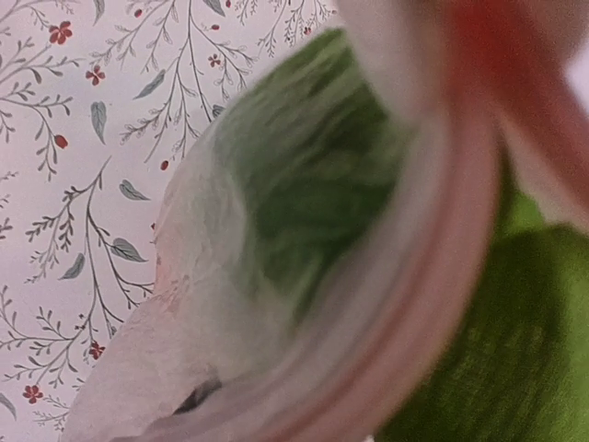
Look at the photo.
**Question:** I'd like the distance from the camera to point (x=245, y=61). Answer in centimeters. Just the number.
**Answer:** 26.3

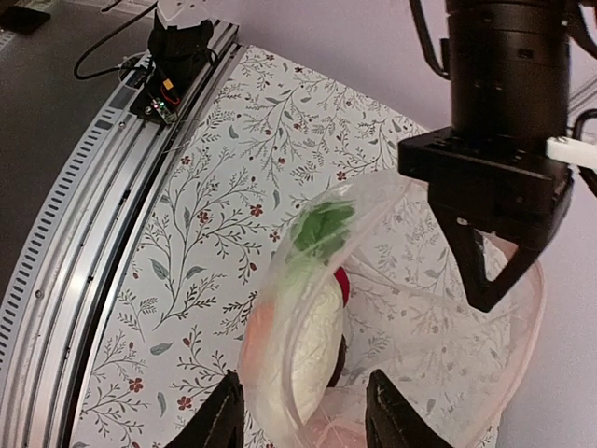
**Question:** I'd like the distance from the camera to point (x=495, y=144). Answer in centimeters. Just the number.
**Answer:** 10.5

